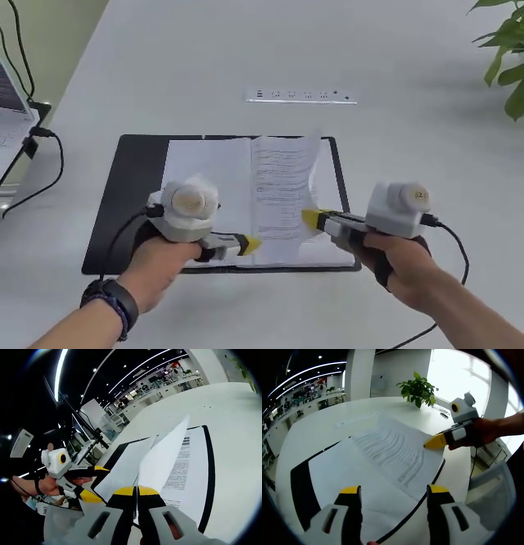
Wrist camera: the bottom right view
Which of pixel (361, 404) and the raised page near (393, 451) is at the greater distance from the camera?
Farther: pixel (361, 404)
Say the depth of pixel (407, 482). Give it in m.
0.187 m from the camera.
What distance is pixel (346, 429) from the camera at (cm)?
Approximately 33.9 cm.
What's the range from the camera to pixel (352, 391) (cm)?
197.3 cm.
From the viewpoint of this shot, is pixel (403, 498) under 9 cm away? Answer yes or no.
no
